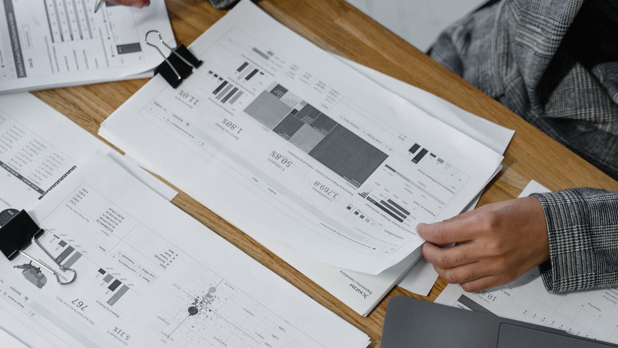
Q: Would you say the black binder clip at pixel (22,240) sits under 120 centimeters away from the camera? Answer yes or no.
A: Yes.
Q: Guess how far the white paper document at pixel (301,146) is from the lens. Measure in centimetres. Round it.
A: Around 101 centimeters.
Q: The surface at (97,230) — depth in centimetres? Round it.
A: Around 95 centimeters.
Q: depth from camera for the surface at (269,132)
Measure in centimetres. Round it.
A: Around 101 centimeters.
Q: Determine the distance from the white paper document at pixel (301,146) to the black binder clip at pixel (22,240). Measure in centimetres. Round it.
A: Around 26 centimeters.
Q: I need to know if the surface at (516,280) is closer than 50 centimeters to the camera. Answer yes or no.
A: No.
